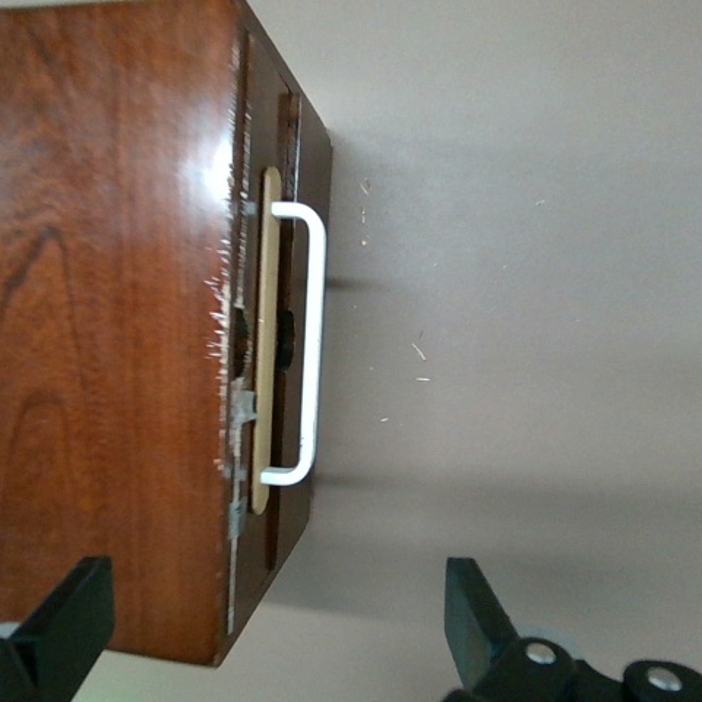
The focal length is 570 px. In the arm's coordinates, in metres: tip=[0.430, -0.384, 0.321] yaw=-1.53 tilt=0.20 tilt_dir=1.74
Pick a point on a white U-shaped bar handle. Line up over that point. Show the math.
White U-shaped bar handle: pixel (284, 211)
Where the gripper would land: (381, 387)
Error right in the image ~ -0.040 m
Error up in the image ~ 0.127 m
Image right, in the arm's axes = (cos(yaw), sin(yaw)) = (cos(-1.53), sin(-1.53)) = (0.041, -0.999)
Image up, in the arm's axes = (-sin(yaw), cos(yaw)) = (0.999, 0.041)
Move = error right * image right + error up * image up = -0.040 * (0.041, -0.999) + 0.127 * (0.999, 0.041) = (0.125, 0.045) m
New position = tip + move = (0.430, -0.384) + (0.125, 0.045) = (0.555, -0.339) m
Distance to move = sqrt(0.125**2 + 0.045**2) = 0.133 m
Lined up already (within 0.02 m)? 0.133 >= 0.02, so no
